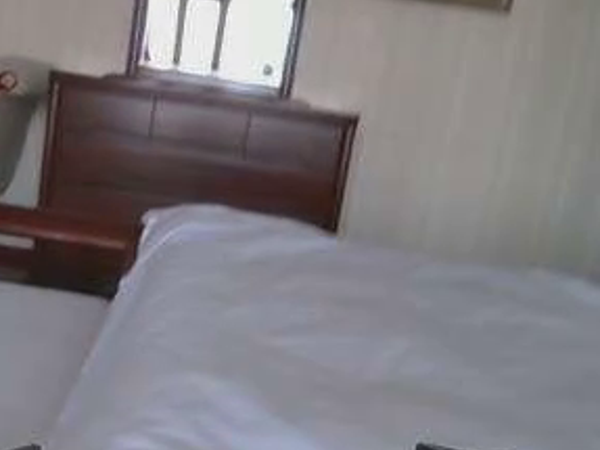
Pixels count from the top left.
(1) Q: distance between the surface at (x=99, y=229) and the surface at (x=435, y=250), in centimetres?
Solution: I'd say 233.5 centimetres.
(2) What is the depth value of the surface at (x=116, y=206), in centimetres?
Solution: Around 310.4 centimetres.
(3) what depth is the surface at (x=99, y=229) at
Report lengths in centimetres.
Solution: Approximately 162.8 centimetres.
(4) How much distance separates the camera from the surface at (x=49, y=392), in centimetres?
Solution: It's 103.9 centimetres away.
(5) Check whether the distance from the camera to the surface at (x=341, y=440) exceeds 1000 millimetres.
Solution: No
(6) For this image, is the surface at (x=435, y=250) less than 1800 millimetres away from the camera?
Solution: No
